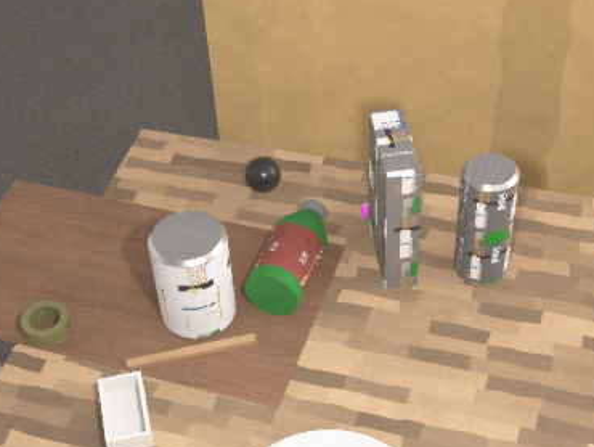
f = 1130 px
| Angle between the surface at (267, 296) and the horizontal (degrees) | 90 |
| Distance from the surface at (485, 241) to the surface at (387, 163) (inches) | 5 |
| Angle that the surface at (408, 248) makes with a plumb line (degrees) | 0 |
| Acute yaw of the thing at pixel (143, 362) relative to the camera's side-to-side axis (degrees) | 14 |
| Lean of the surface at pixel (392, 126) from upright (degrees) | 90 |
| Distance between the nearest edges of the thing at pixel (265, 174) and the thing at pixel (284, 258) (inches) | 2 |
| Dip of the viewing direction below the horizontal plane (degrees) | 44 |
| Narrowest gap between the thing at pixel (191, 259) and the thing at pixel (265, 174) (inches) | 5 |
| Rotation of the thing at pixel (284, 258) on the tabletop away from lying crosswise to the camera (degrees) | 70 |
